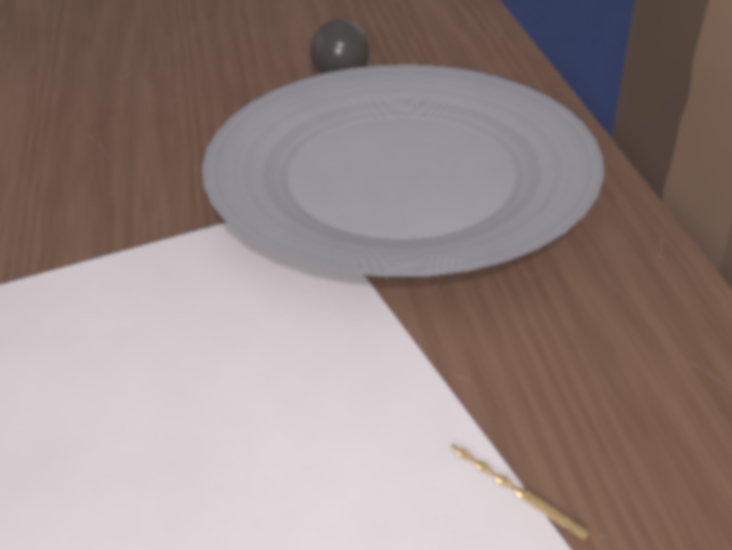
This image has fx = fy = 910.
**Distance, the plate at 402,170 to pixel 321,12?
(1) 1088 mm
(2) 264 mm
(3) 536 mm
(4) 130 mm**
(2) 264 mm

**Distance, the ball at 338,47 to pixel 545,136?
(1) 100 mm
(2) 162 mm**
(2) 162 mm

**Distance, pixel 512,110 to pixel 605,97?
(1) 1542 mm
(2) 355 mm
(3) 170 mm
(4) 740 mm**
(1) 1542 mm

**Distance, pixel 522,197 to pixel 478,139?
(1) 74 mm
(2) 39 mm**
(1) 74 mm

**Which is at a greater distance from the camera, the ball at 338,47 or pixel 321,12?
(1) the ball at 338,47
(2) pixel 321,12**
(2) pixel 321,12

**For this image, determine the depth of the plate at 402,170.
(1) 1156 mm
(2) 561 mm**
(2) 561 mm

